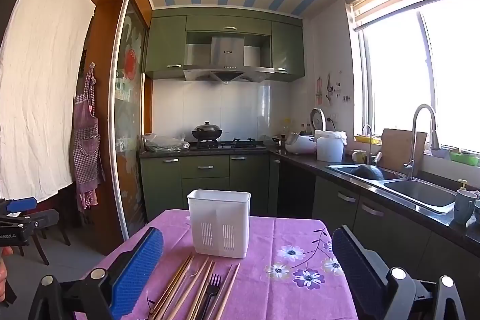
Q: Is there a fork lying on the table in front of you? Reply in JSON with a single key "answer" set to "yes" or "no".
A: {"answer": "yes"}
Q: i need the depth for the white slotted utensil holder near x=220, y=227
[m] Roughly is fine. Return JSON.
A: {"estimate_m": 0.47}
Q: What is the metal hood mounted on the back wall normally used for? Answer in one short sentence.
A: It draws away smoke, steam and smells from cooking.
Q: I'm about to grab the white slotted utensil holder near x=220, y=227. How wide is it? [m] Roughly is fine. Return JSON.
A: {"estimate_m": 0.14}
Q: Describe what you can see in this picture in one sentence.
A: In a kitchen with green cabinets, a white slotted container stands on a table with a purple-pink flowered cloth, with chopsticks and a dark fork lying in front of it and two gripper arms reaching in from the bottom.
